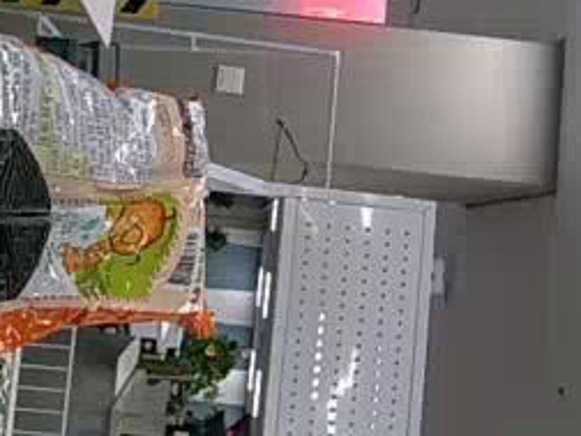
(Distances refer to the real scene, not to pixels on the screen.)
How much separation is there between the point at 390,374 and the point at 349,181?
2.040 metres

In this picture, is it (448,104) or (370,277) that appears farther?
(448,104)

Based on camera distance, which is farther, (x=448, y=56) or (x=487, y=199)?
(x=487, y=199)

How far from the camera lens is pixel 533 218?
262.0 cm

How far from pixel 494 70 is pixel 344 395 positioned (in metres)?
2.242

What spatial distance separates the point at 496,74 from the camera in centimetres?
248.8

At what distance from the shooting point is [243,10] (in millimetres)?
2392

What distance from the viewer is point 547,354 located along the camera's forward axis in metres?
2.405

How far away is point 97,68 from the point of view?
76.66 inches

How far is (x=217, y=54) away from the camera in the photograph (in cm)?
230.2

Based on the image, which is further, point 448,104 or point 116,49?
point 448,104

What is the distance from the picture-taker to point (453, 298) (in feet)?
10.822

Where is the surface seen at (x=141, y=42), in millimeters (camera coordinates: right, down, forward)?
(-703, -828, 2273)

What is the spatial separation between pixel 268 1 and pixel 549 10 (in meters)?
1.426

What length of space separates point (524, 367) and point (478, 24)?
216.0 cm

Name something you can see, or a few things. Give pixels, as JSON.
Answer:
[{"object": "orange snack bag", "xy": [125, 153]}]

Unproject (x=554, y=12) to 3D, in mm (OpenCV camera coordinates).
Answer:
(1286, -1016, 2661)

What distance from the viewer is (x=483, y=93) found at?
97.16 inches
